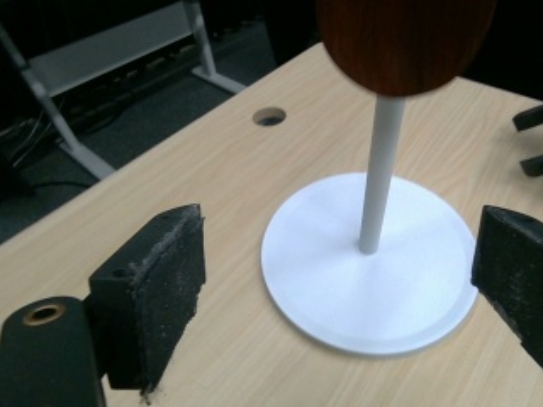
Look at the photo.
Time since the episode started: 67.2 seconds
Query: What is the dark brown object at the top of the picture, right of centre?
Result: A rounded, wooden-looking object
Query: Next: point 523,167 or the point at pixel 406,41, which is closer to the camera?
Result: The point at pixel 406,41
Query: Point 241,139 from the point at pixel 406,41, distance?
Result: ~0.370m
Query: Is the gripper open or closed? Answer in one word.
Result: Open
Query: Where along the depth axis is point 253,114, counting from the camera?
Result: ~0.551m
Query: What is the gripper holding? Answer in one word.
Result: Nothing
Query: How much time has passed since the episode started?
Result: 67.2 seconds have passed since the episode started.
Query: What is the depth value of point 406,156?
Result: ~0.454m
